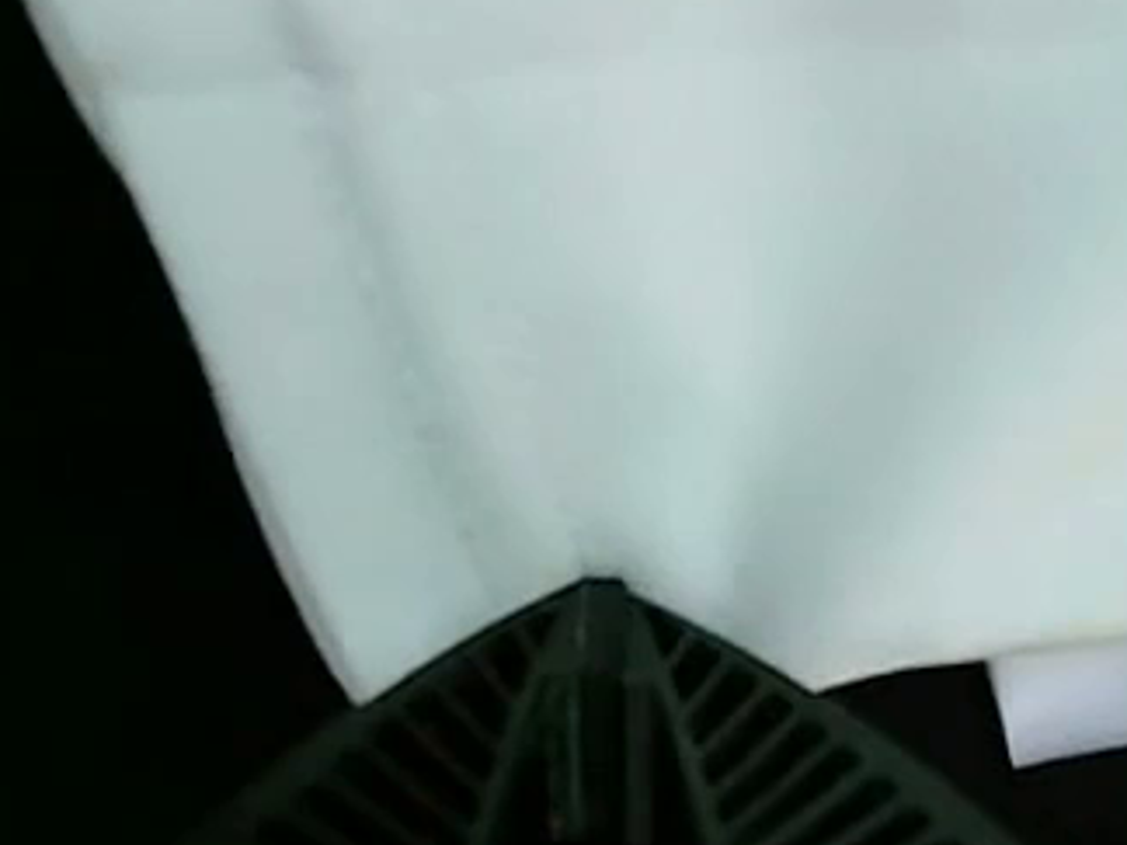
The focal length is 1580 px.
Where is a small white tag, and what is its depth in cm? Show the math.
Pixel: (1086, 697)
Edges: (1074, 644), (1095, 754)
Apparent span = √((1095 - 1074)² + (754 - 644)²) = 112 px
Physical span ≈ 1.1 cm
Depth = focal length × physical span / apparent span = 1580 × 1.1 / 112 = 15.5 cm
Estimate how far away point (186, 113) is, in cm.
14.1
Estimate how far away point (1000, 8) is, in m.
0.150
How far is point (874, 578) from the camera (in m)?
0.155
